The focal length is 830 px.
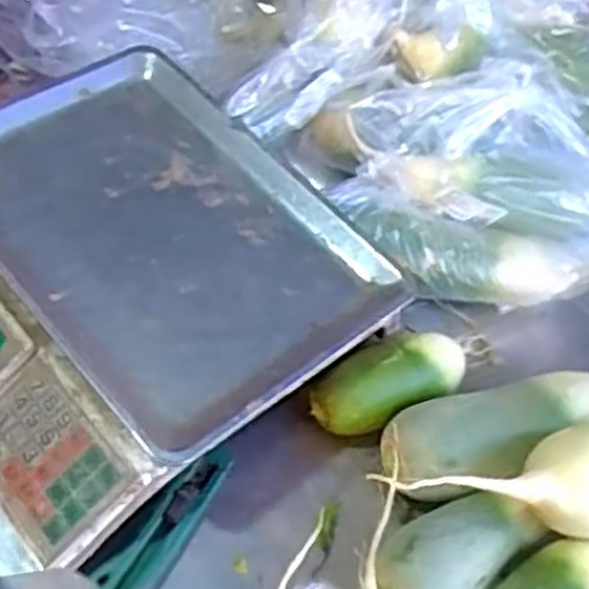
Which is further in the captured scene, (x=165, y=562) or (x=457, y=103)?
(x=457, y=103)

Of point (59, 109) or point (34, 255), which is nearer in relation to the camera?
point (34, 255)

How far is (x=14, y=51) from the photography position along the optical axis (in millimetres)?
705

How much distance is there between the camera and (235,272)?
624 millimetres

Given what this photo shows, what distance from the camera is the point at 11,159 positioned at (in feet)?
2.127

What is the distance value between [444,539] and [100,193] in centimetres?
36.0

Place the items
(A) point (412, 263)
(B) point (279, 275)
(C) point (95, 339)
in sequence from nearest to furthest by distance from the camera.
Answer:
(C) point (95, 339) → (B) point (279, 275) → (A) point (412, 263)

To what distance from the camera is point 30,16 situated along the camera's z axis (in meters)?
0.694

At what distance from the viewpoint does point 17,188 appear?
63.5 cm

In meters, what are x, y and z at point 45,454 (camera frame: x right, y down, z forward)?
(-0.169, 0.109, 0.555)

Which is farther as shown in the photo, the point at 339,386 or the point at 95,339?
the point at 339,386

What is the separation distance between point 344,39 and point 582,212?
25.6 cm

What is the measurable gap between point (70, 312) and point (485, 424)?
30.7 cm

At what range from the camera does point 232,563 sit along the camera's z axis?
584 millimetres

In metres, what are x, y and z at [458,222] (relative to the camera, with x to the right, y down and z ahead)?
(0.141, -0.063, 0.736)

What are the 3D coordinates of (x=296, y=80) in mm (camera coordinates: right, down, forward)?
(1, -182, 711)

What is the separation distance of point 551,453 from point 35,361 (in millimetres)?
361

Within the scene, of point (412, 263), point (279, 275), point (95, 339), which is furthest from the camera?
point (412, 263)

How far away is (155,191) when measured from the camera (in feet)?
2.162

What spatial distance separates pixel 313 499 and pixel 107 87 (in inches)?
15.01

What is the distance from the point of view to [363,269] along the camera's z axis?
0.640 metres

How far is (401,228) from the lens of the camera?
724mm

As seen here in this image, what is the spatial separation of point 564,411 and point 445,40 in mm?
342
